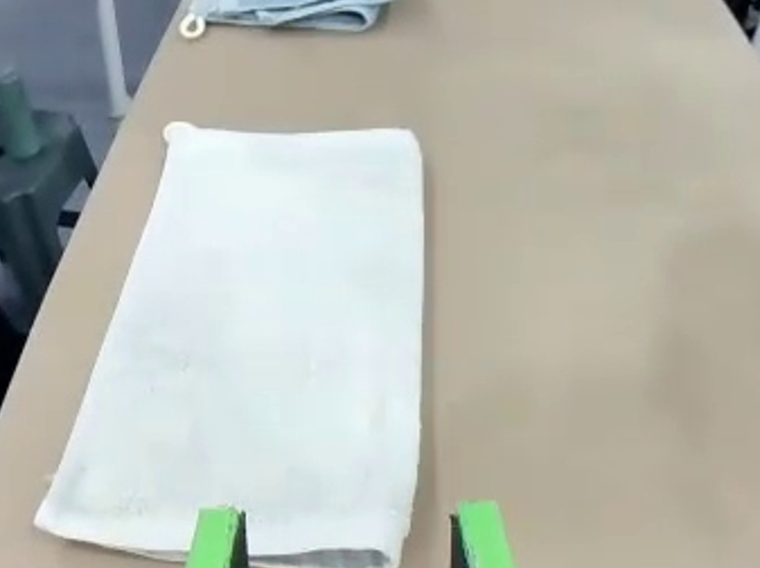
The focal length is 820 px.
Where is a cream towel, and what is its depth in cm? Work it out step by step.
Pixel: (269, 339)
Opposite edges: (108, 325), (420, 360)
Apparent size = √((420 - 108)² + (360 - 325)²) = 314 px
Actual size ≈ 19.0 cm
Depth = focal length × actual size / apparent size = 820 × 19.0 / 314 = 49.6 cm
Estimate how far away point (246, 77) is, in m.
0.673
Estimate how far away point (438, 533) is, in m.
0.407
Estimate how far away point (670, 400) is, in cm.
46.6
